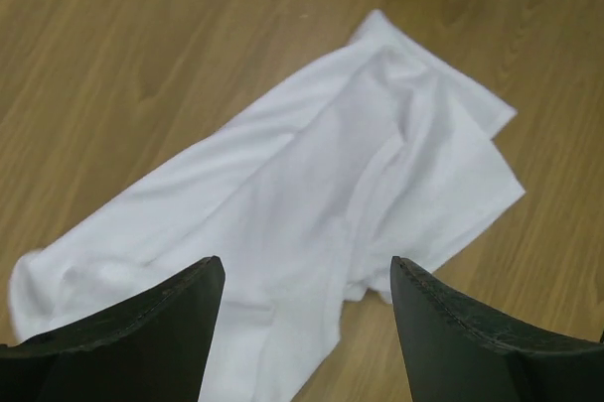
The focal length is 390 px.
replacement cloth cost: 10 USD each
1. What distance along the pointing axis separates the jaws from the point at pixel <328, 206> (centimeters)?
About 12.1 cm
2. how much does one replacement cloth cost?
10 USD
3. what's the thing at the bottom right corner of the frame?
It's a black gripper finger, most likely the camera rig's own.
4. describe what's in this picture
A crumpled piece of white fabric lies on a brown wood-grain surface, with two black gripper fingers reaching in from the bottom edge.
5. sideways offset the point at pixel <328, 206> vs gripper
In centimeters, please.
1.2 cm right
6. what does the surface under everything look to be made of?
It looks like wood, or something with a wood-grain finish.
